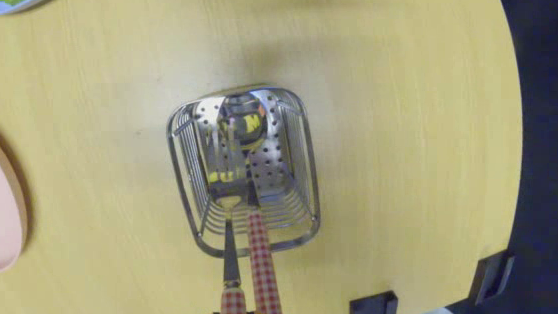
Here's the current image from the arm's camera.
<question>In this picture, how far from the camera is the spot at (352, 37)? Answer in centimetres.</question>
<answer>26.1</answer>
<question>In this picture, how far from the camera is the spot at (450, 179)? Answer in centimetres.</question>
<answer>30.9</answer>
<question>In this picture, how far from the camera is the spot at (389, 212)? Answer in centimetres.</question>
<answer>31.0</answer>
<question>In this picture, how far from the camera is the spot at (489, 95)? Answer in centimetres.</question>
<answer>29.0</answer>
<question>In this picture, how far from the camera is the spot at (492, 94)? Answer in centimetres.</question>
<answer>29.0</answer>
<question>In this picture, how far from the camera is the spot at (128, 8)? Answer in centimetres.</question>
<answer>23.0</answer>
